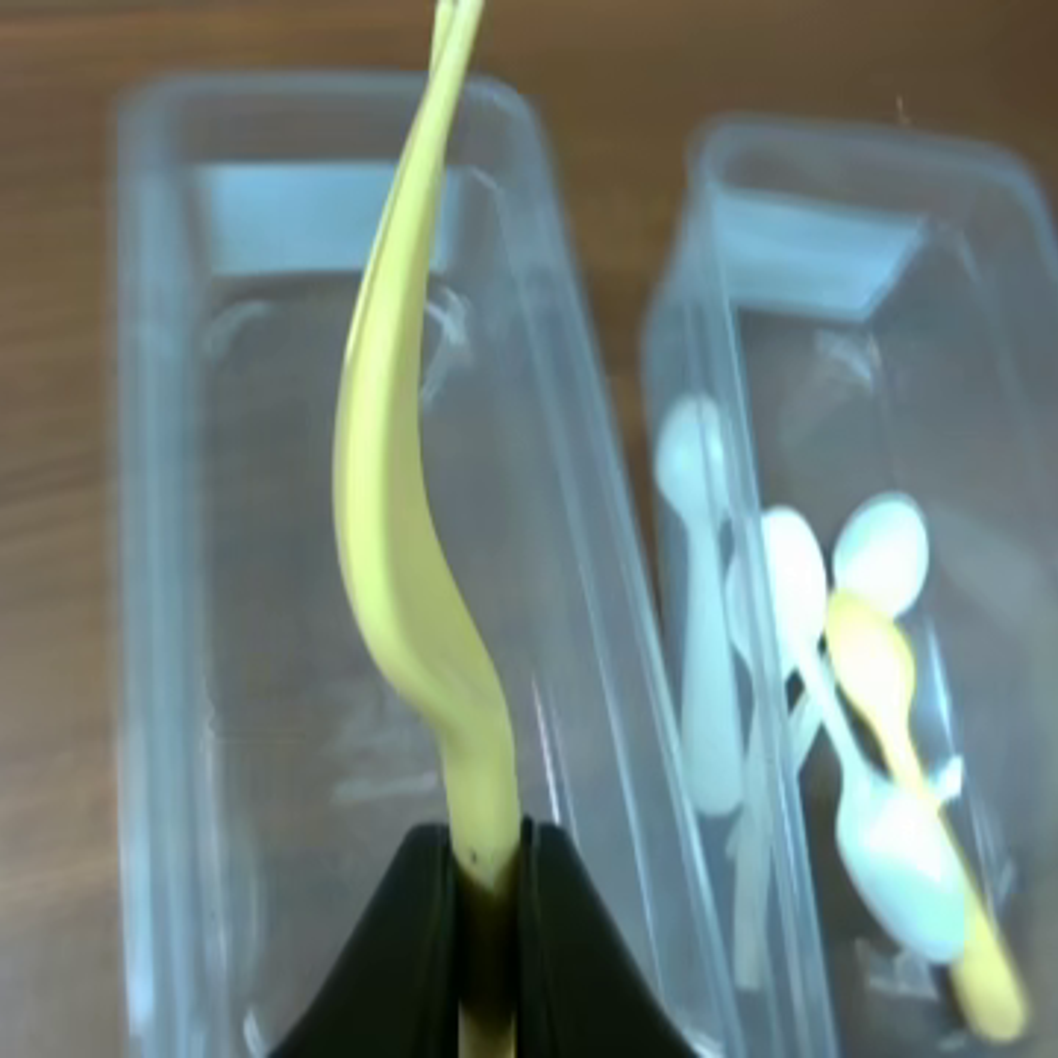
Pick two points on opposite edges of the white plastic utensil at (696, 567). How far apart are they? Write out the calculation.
Actual size ≈ 16.2 cm
Endpoints: (687, 398), (710, 815)
Size in pixels = √((710 - 687)² + (815 - 398)²) = 418 px
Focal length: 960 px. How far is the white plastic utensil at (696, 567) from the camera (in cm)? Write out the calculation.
Depth = focal length · actual size / size in pixels = 960 · 16.2 / 418 = 37.2 cm
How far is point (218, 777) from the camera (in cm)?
31.2
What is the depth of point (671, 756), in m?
0.34
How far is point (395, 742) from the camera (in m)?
0.33
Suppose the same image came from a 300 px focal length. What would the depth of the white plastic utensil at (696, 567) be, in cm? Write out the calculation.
Depth = focal length · actual size / size in pixels = 300 · 16.2 / 418 = 11.6 cm
